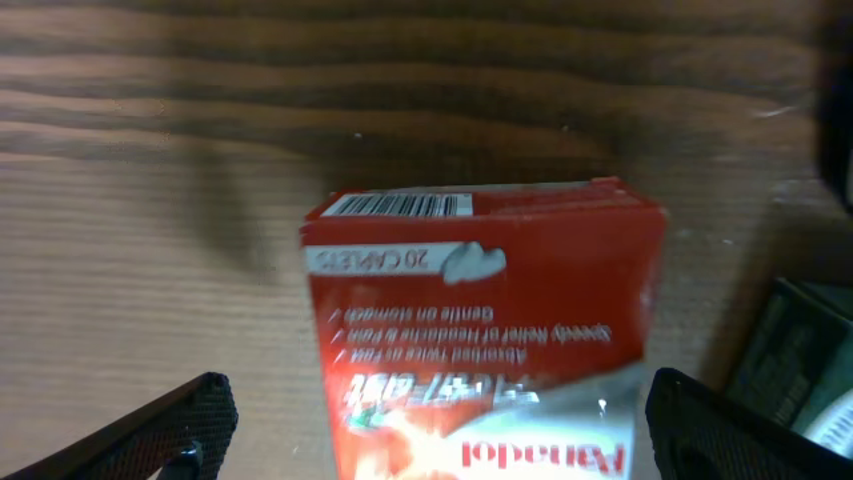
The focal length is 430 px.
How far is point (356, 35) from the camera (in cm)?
9.9
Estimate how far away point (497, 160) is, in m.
0.106
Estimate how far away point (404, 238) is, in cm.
8.4
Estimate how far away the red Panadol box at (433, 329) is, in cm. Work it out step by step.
Real size ~ 6.8 cm
Opposite edges: (318, 330), (648, 328)
Size in the image = sqrt((648 - 318)**2 + (330 - 328)**2) = 330 px
Depth = focal length * real size / size in the image = 430 * 6.8 / 330 = 8.9 cm
